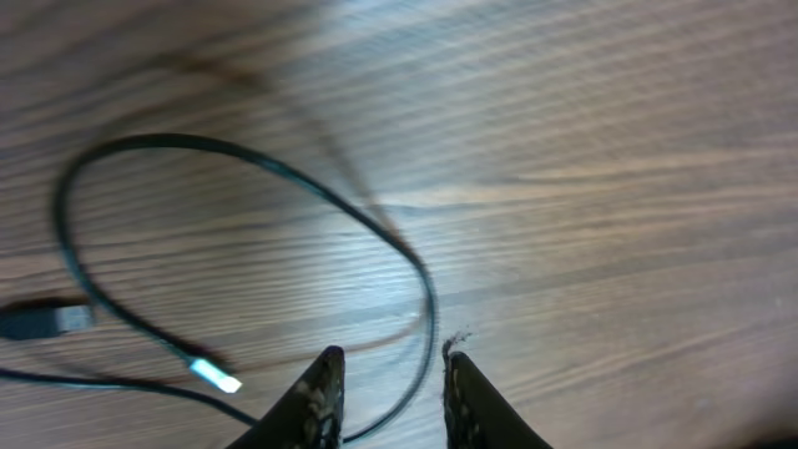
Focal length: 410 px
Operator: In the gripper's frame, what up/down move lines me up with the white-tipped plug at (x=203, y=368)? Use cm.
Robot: 10.3 down
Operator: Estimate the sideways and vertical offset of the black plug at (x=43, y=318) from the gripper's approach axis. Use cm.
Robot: 17.1 to the left, then 5.3 down
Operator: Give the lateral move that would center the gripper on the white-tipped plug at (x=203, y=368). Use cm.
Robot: 11.2 to the left
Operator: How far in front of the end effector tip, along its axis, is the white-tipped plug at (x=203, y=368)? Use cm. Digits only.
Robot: 10.0
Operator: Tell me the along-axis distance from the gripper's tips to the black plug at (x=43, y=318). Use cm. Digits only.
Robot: 8.2
